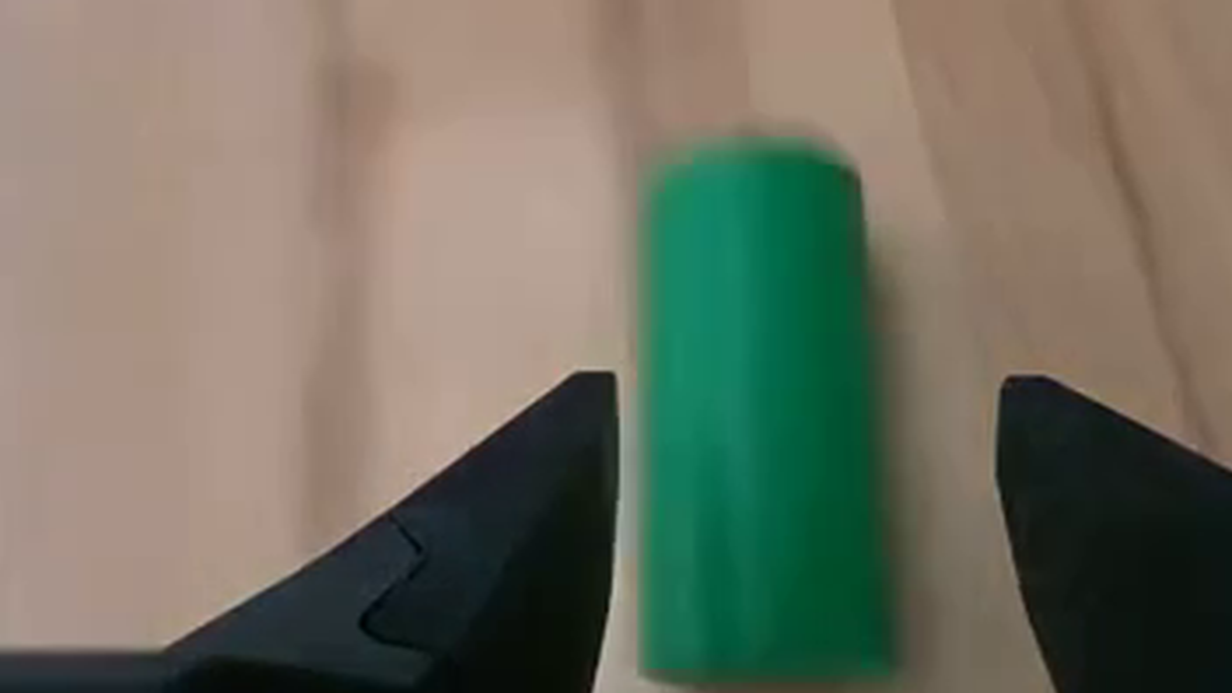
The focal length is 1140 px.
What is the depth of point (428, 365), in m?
0.168
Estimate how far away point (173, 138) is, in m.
0.192
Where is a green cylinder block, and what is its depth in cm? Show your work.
Pixel: (764, 411)
Edges: (766, 138), (766, 680)
Size in the image = 680 − 138 = 542 px
Real size ≈ 6.4 cm
Distance from the camera = focal length × real size ÷ size in the image = 1140 × 6.4 ÷ 542 = 13.5 cm
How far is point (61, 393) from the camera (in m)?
0.174
